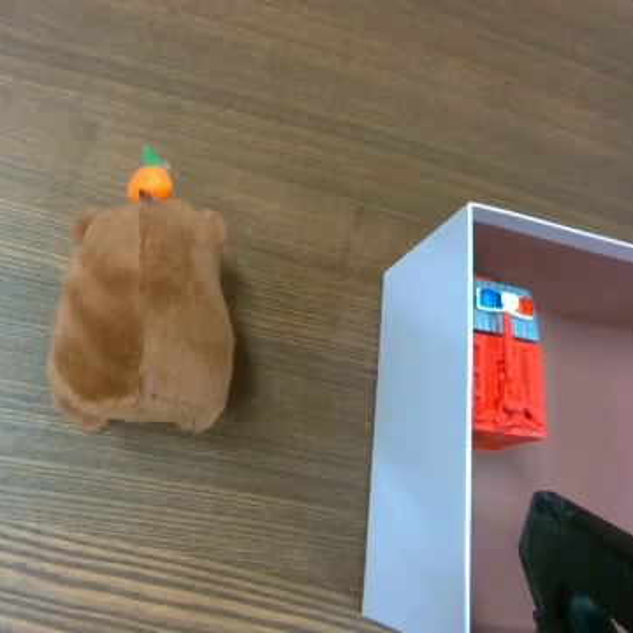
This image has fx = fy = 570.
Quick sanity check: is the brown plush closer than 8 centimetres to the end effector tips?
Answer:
No.
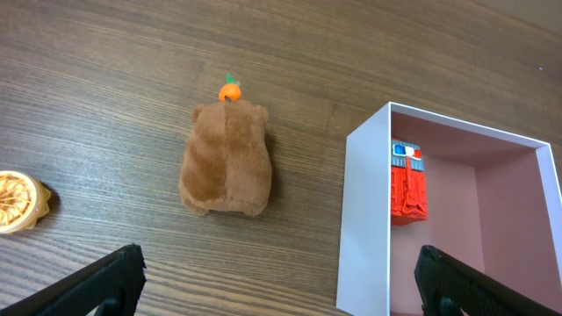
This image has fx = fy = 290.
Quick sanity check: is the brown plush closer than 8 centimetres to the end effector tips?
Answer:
No.
